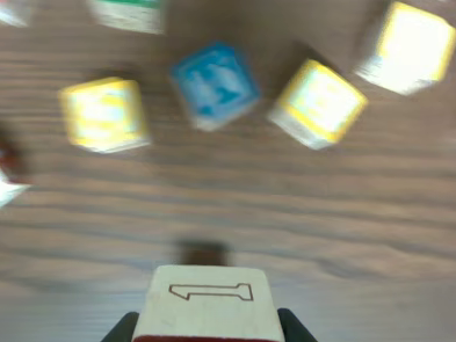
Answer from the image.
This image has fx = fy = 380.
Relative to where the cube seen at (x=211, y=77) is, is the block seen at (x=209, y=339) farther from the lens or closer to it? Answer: closer
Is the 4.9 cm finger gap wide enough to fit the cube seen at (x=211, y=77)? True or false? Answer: True.
